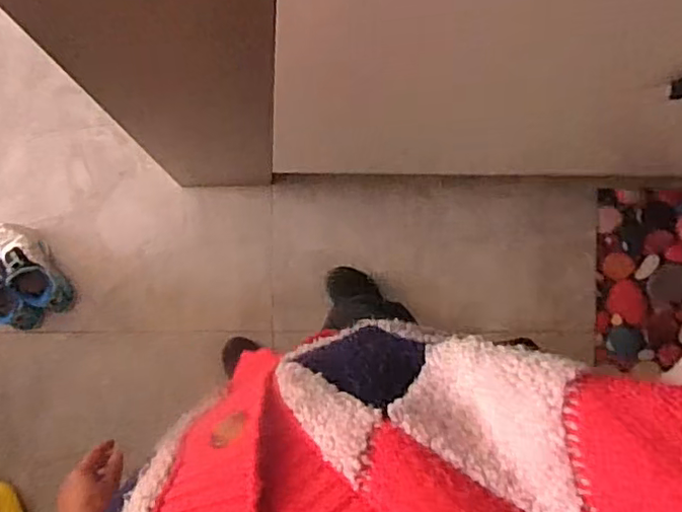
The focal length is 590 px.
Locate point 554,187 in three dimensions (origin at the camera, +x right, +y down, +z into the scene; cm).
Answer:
(47.7, -15.6, 146.0)

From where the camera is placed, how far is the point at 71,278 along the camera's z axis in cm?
135.4

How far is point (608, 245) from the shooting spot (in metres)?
1.515

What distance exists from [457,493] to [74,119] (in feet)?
4.654

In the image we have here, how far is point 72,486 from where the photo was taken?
618 mm

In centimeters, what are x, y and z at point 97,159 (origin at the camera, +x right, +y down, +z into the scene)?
(-59.3, -23.4, 137.1)

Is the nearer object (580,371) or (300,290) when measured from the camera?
(580,371)

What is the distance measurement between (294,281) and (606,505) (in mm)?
1221

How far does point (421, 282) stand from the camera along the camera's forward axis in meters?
1.480

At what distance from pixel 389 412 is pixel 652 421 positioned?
0.103m

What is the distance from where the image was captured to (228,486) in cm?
26.8

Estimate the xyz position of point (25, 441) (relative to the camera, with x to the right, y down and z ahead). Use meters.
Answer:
(-0.797, 0.469, 1.378)

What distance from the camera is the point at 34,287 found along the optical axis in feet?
4.194

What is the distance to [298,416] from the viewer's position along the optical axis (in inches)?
11.49

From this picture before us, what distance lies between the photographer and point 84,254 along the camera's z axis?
135.6 centimetres

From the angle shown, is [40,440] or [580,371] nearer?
[580,371]

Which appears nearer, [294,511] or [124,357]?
[294,511]

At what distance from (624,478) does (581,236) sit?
1.377m

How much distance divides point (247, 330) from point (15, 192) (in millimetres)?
665

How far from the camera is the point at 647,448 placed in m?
0.217

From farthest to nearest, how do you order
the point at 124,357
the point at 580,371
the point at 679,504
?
1. the point at 124,357
2. the point at 580,371
3. the point at 679,504

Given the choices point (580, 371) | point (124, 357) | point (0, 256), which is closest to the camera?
point (580, 371)

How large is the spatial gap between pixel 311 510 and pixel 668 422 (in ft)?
0.460
